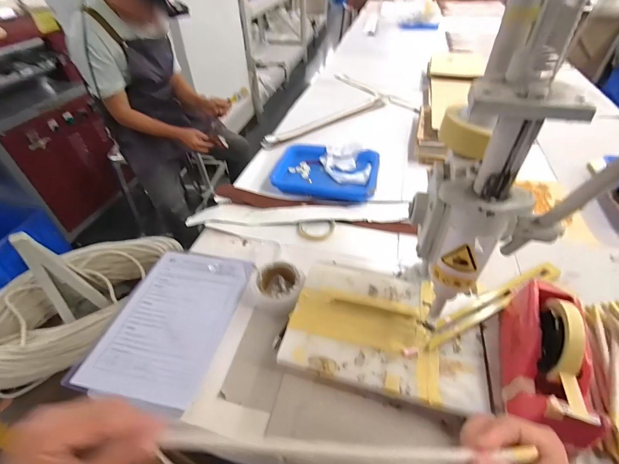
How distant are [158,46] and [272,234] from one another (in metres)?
0.97

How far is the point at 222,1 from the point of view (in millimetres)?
1846

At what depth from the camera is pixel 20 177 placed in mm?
1316

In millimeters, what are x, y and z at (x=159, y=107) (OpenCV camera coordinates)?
(-593, -495, 1243)

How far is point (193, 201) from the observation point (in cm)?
164.4

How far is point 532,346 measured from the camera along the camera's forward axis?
1.291 feet

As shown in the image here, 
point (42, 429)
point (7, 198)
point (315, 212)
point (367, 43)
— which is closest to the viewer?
point (42, 429)

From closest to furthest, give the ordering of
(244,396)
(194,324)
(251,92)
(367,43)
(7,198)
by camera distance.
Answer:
(244,396) < (194,324) < (7,198) < (367,43) < (251,92)

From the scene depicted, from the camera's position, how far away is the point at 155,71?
1200mm

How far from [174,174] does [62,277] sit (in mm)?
581

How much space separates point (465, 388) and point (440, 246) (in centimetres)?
22.1

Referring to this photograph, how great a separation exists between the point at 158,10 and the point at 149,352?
1.14 meters

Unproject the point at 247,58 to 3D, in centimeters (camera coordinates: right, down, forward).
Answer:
(-43.0, -120.0, 217.5)

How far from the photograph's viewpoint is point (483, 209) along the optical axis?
30.0 centimetres

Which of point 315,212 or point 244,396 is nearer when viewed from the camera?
point 244,396

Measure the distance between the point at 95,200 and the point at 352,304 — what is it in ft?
5.86

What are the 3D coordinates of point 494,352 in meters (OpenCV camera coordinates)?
(0.276, 0.179, 0.467)

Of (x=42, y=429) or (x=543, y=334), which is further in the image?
(x=543, y=334)

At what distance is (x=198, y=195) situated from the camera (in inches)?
69.47

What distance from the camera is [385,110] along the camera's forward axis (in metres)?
1.17

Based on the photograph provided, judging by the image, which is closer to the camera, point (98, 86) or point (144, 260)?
point (144, 260)

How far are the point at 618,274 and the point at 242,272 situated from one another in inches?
28.32

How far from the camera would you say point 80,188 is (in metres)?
1.64
